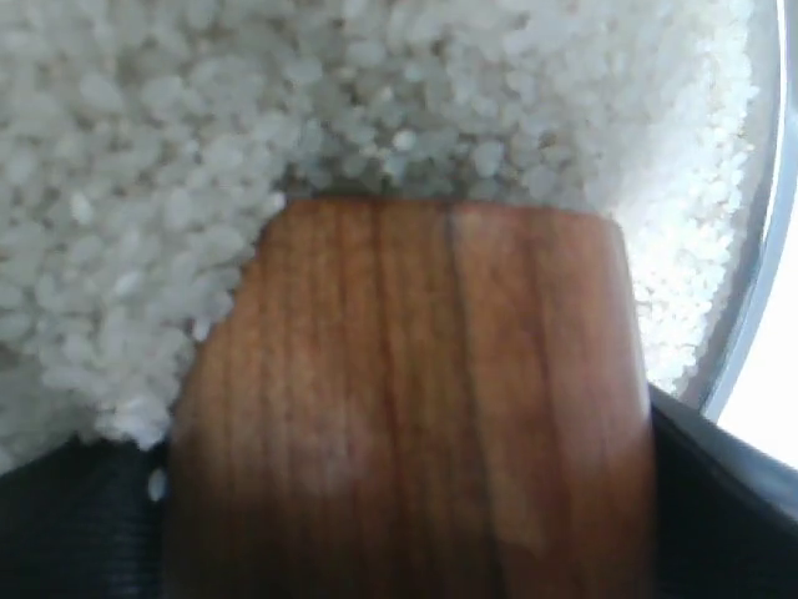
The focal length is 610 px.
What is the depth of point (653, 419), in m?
0.097
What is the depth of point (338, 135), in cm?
9.0
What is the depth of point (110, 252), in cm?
7.9
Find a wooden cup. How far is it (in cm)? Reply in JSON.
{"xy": [412, 399], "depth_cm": 7.5}
